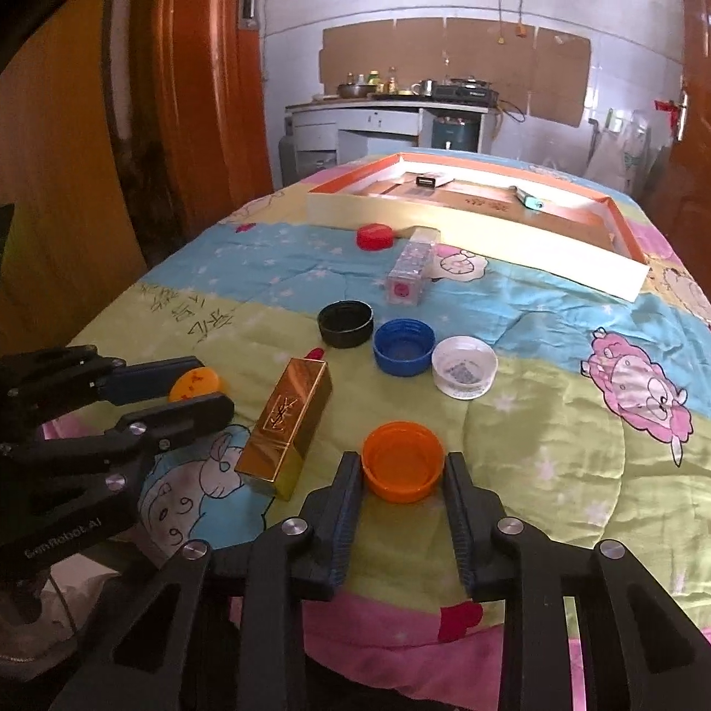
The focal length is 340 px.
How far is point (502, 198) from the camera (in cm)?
36.1
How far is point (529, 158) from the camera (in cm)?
165.9
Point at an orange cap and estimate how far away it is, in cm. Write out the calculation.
Position in the image: (402, 461)
Endpoints: (403, 420), (403, 504)
Apparent size = 504 - 420 = 84 px
Physical size: about 3.1 cm
Distance from the camera = focal length * physical size / apparent size = 340 * 3.1 / 84 = 12.5 cm
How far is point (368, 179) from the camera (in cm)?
35.6
